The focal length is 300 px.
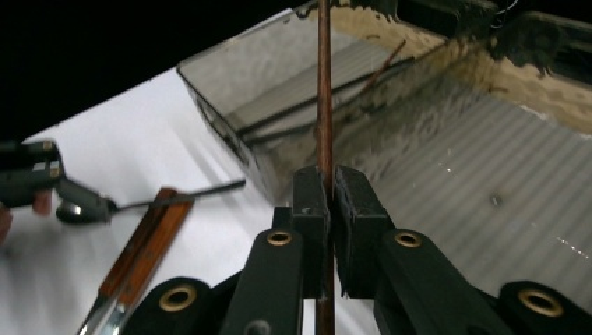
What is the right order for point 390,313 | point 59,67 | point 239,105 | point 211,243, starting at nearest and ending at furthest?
point 390,313, point 211,243, point 239,105, point 59,67

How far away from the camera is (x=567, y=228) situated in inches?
8.24

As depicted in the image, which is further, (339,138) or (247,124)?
(247,124)

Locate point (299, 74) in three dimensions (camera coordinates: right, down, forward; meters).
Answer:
(0.005, -0.114, 0.373)

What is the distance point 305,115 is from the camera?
0.325 metres

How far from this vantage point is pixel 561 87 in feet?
0.866

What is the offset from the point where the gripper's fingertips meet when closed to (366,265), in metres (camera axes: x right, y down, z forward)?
(0.009, 0.018, -0.037)

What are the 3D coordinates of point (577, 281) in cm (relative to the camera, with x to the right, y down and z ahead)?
(17.5, 7.1, 18.8)

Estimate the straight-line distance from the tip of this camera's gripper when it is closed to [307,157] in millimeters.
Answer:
110

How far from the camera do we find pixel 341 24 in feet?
1.225

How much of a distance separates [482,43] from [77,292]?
15.26 inches

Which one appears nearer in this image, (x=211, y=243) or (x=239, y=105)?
(x=211, y=243)

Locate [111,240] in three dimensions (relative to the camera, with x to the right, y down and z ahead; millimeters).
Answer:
(-160, 63, 261)

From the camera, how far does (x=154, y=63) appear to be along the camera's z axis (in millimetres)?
486

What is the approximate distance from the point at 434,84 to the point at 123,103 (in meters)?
0.367

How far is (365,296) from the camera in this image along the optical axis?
0.077m

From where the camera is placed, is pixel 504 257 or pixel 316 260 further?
pixel 504 257

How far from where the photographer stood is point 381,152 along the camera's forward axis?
0.809 feet

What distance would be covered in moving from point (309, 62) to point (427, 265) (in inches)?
13.72

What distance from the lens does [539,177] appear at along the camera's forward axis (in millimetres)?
237

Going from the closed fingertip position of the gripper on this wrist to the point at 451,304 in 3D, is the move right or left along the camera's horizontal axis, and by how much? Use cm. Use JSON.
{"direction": "right", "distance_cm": 1.7}

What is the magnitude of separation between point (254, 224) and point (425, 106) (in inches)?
6.76

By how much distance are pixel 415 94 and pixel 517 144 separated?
106 mm

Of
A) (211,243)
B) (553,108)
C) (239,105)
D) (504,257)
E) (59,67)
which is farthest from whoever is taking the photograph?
(59,67)

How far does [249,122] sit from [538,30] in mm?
275

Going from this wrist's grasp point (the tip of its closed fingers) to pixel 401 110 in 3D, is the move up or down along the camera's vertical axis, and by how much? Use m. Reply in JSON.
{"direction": "up", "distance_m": 0.051}

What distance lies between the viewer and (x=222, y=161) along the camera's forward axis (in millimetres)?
301
